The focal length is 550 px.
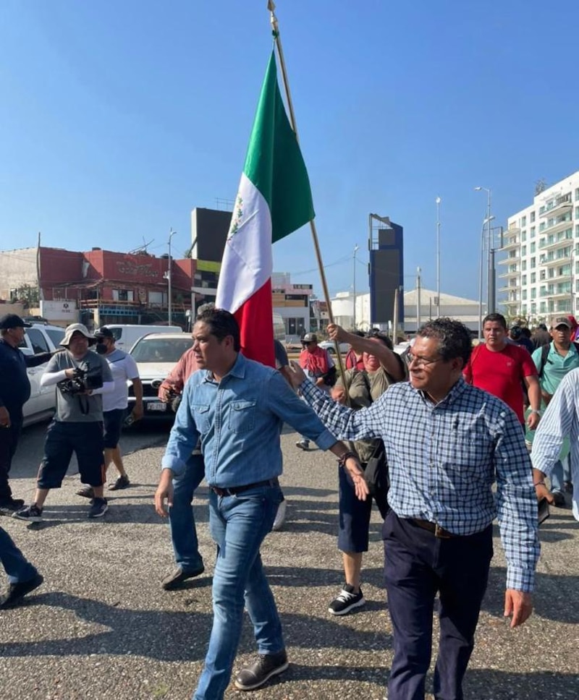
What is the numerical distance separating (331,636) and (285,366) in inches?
64.8

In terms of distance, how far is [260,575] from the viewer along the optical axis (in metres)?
2.88

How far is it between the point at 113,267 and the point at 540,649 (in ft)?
156

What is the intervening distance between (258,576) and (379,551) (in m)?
2.06

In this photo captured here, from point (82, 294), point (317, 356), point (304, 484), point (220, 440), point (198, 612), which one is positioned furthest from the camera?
point (82, 294)

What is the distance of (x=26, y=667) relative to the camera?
3.06 metres

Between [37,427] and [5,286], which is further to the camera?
[5,286]

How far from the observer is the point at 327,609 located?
3648 mm

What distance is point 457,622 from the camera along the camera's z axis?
2266 mm

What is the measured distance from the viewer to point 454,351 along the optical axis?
2.25 m

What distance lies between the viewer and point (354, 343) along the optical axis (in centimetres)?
328

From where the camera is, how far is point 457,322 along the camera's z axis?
2375mm

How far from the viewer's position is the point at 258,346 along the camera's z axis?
12.1 ft

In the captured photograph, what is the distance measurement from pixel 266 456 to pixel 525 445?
119 centimetres

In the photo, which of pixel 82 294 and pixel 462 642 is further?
pixel 82 294

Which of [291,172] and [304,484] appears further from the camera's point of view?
[304,484]

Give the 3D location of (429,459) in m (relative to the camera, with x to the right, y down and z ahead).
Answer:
(0.57, 0.45, 2.26)

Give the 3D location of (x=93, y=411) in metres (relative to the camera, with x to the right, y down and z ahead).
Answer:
(-1.92, 0.61, 5.43)

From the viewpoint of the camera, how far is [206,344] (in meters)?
2.68

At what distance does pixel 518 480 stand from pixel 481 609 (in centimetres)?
198

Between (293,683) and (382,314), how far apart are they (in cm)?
2229

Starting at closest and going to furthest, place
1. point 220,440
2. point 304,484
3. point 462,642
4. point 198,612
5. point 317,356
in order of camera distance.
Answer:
1. point 462,642
2. point 220,440
3. point 198,612
4. point 304,484
5. point 317,356

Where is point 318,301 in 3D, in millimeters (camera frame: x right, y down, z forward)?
(3809, -6413, 73562)
